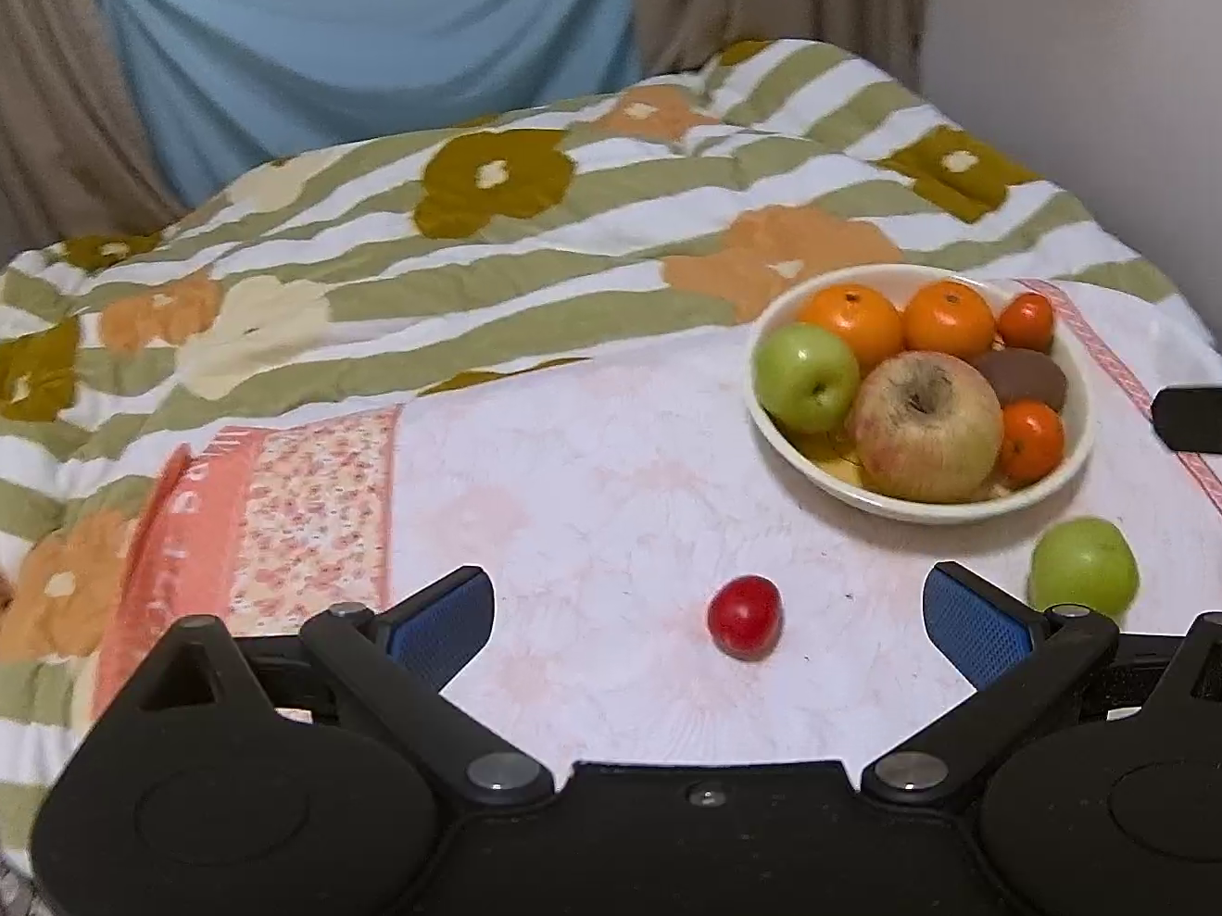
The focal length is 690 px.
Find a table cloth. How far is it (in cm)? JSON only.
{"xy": [581, 495], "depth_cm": 35.7}
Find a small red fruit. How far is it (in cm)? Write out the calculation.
Pixel: (745, 618)
Opposite edges: (705, 618), (783, 618)
Span in pixels = 783 − 705 = 78 px
Real span ≈ 3.3 cm
Depth = focal length × real span / span in pixels = 690 × 3.3 / 78 = 29.2 cm
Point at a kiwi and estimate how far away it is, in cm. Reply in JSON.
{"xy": [1023, 377], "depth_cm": 34.4}
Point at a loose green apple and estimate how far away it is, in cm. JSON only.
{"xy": [1083, 567], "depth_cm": 25.9}
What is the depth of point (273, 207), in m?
1.009
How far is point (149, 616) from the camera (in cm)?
28.0
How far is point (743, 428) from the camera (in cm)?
38.5
